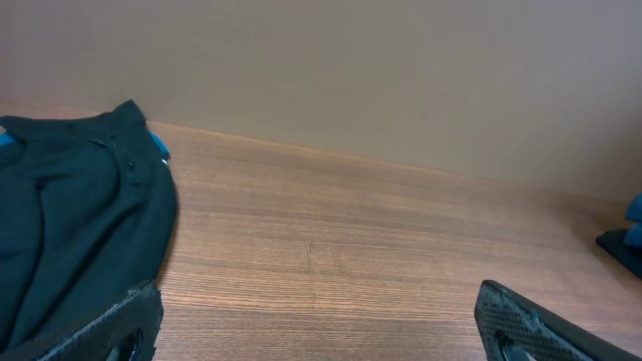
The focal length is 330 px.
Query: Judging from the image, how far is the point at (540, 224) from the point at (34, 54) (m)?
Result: Straight line: 0.890 m.
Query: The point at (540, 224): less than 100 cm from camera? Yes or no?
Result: Yes
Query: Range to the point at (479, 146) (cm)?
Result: Its depth is about 68.2 cm.
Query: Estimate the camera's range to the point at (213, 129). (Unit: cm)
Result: About 59.3 cm.
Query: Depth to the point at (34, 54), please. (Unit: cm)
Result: Approximately 49.5 cm.
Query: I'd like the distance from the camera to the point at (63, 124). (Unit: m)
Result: 0.442 m or so.
